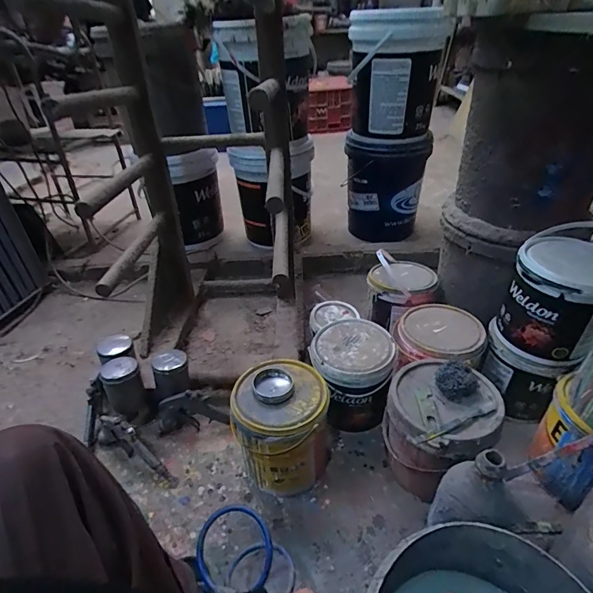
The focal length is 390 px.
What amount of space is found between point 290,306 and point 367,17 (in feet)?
2.82

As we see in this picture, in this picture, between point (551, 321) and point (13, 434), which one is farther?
point (551, 321)

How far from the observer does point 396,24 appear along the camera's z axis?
114.1 centimetres

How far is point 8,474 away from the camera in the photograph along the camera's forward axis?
40.5cm

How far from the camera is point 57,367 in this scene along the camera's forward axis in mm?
1136

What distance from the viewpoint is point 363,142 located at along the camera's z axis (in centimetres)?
141.7

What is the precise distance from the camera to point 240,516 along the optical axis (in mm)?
753

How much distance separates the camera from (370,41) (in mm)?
1188

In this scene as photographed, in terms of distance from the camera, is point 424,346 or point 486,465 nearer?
point 486,465

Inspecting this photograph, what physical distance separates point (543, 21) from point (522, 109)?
19.1 centimetres

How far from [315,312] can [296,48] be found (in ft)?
2.71

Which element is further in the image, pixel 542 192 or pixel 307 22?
pixel 307 22

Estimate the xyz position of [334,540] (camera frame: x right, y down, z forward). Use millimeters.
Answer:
(69, 445, 720)

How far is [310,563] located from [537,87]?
3.043 feet

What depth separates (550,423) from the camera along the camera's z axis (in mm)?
732

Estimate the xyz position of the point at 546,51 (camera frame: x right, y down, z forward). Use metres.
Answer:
(0.411, -0.403, 0.648)

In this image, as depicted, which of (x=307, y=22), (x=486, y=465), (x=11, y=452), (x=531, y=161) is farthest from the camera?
(x=307, y=22)

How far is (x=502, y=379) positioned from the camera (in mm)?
869

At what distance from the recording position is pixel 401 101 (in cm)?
128.0

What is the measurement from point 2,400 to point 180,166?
94.0 cm

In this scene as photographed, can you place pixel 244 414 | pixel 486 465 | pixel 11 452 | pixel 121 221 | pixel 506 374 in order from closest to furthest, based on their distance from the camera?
pixel 11 452 → pixel 486 465 → pixel 244 414 → pixel 506 374 → pixel 121 221

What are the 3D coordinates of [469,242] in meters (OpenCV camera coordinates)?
(0.398, -0.125, 0.909)

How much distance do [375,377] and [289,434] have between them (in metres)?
0.23
